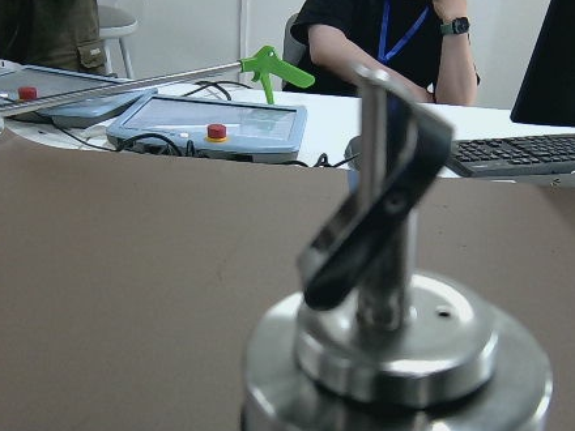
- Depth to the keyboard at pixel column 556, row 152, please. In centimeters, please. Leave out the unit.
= 102.6
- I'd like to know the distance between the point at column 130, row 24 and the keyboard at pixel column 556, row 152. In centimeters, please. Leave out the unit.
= 162.1
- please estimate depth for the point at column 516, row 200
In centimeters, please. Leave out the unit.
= 61.8
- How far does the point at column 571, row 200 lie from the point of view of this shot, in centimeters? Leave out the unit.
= 62.9
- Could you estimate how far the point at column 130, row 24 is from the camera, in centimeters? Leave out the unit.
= 216.8
